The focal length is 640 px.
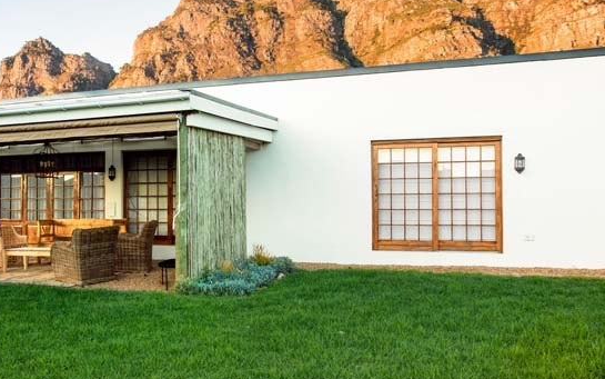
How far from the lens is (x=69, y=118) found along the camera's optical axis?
28.9 ft

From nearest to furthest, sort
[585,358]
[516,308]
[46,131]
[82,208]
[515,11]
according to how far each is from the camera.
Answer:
1. [585,358]
2. [516,308]
3. [46,131]
4. [82,208]
5. [515,11]

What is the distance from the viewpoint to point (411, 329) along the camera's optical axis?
21.1 ft

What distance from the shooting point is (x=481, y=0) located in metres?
78.3

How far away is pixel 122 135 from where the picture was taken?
30.9ft

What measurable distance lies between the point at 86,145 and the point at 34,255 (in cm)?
308

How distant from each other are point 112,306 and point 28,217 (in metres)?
7.05

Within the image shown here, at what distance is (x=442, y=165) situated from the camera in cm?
1123

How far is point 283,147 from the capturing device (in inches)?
457

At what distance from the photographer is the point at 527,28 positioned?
7191 cm

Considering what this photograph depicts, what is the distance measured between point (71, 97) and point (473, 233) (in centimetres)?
771

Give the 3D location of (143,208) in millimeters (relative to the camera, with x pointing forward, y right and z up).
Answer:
(12290, -3192, -372)

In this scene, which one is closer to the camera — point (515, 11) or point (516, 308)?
point (516, 308)

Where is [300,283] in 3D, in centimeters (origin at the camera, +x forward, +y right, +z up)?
(904, -9, -131)

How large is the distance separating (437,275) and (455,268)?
1.15 meters

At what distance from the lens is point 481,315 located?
7118 millimetres

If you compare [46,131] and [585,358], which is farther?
[46,131]

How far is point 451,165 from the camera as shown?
11.2m

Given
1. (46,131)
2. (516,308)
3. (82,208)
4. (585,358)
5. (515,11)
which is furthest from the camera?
(515,11)

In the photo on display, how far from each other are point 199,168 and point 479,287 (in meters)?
3.98

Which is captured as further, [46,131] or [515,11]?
[515,11]

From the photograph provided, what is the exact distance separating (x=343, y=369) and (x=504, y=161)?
6.89m

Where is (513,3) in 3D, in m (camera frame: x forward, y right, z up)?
(75.29, 22.61, 20.70)
